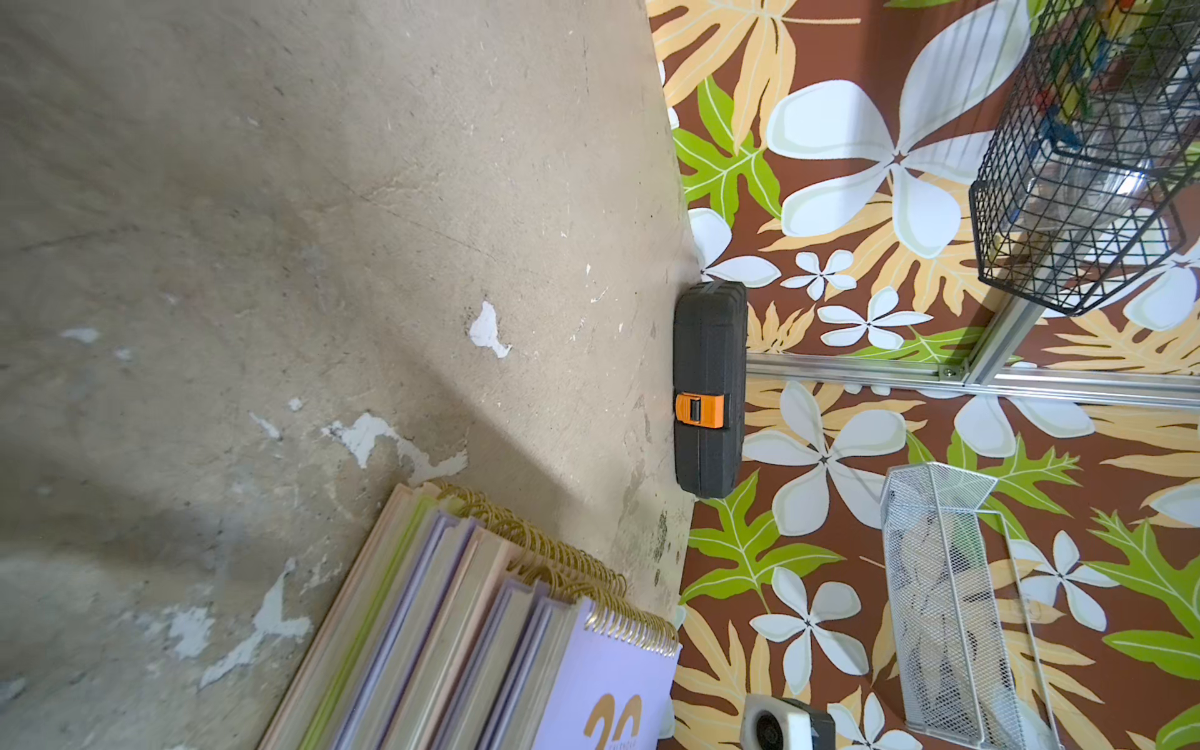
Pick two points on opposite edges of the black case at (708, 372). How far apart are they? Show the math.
True size ≈ 24.5 cm
Opposite edges: (706, 497), (711, 282)
Apparent size = √((711 - 706)² + (497 - 282)²) = 215 px
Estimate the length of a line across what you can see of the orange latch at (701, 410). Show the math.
True size ≈ 5.5 cm
Opposite edges: (676, 409), (724, 412)
Apparent size = √((724 - 676)² + (412 - 409)²) = 48 px
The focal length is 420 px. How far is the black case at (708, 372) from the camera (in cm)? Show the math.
Distance from the camera = focal length × true size / apparent size = 420 × 24.5 / 215 = 47.9 cm
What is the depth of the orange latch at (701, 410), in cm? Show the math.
Distance from the camera = focal length × true size / apparent size = 420 × 5.5 / 48 = 48.1 cm
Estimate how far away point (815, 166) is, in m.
0.470
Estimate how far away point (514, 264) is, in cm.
21.9
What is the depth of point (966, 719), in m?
0.448
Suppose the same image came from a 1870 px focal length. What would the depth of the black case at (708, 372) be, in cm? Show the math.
Distance from the camera = focal length × true size / apparent size = 1870 × 24.5 / 215 = 213.1 cm
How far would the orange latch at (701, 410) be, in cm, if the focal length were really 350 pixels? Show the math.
Distance from the camera = focal length × true size / apparent size = 350 × 5.5 / 48 = 40.1 cm
